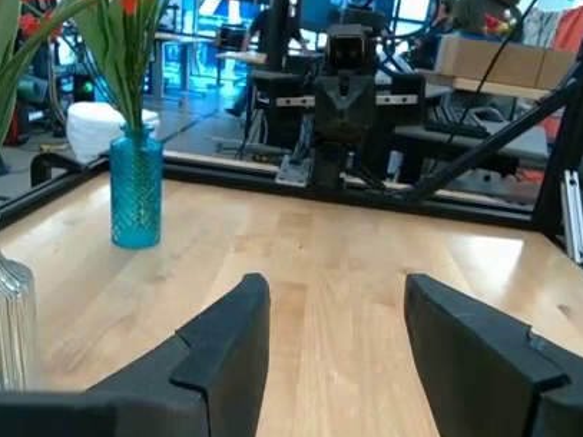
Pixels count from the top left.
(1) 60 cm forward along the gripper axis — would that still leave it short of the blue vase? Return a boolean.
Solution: False
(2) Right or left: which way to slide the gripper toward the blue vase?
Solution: left
